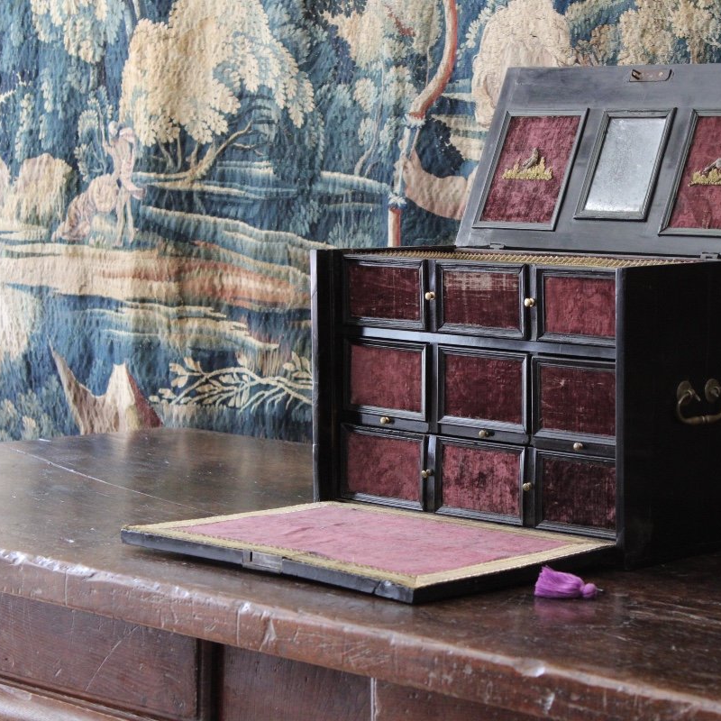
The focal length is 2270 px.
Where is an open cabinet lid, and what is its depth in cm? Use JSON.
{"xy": [377, 549], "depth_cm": 216.6}
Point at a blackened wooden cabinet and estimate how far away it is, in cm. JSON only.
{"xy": [550, 344], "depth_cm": 224.7}
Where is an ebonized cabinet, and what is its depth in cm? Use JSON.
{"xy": [540, 390], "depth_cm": 226.3}
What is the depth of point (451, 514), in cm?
234.4
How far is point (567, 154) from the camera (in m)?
2.470
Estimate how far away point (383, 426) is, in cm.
239.9
